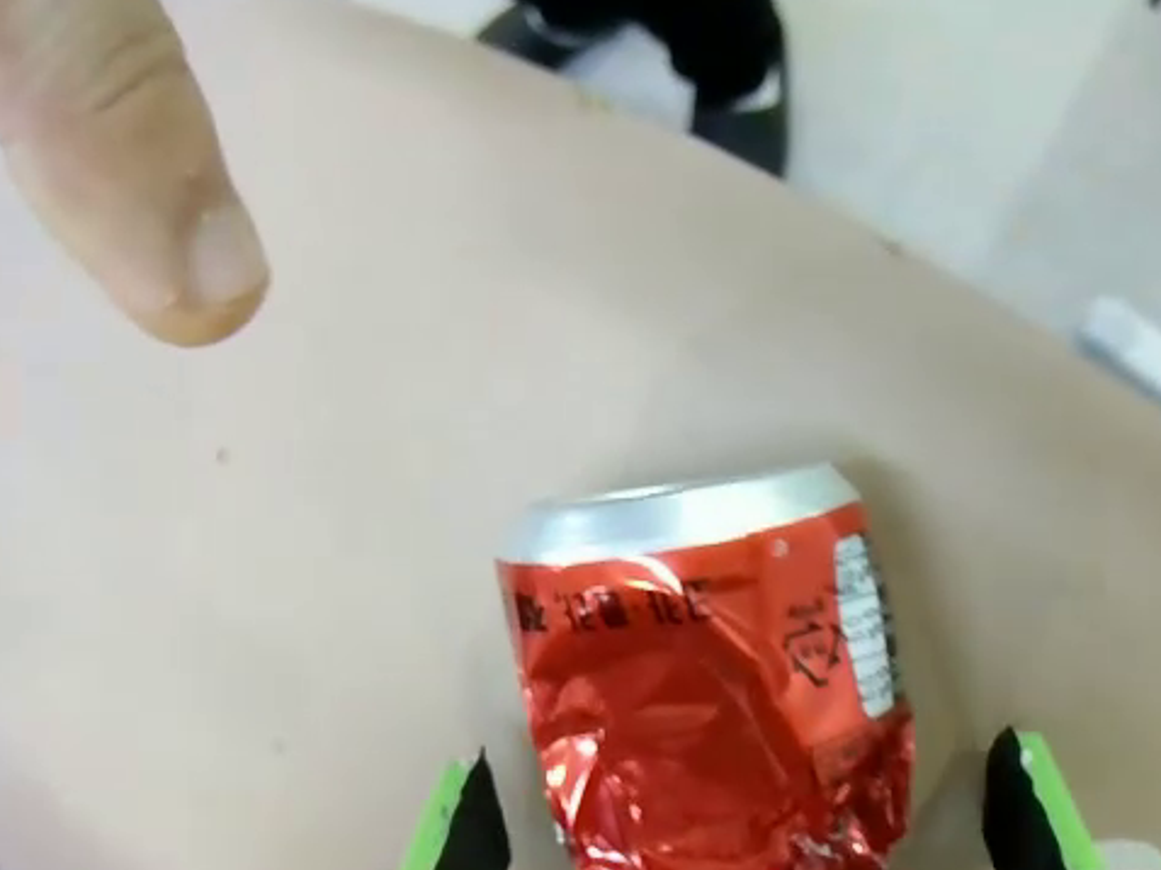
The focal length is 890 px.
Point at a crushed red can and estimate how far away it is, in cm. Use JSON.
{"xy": [703, 637], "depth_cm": 10.7}
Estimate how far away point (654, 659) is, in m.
0.11
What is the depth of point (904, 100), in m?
0.92
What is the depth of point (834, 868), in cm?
11.2
